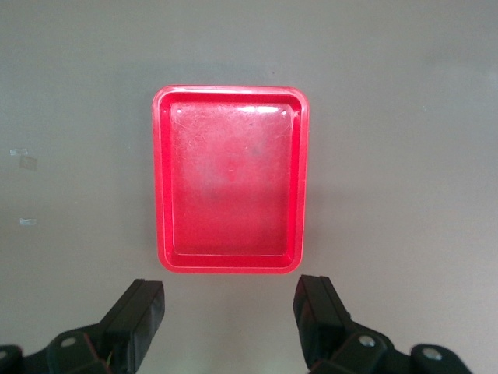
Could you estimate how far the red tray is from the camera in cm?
54.3 centimeters or so.

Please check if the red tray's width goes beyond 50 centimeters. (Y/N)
N.

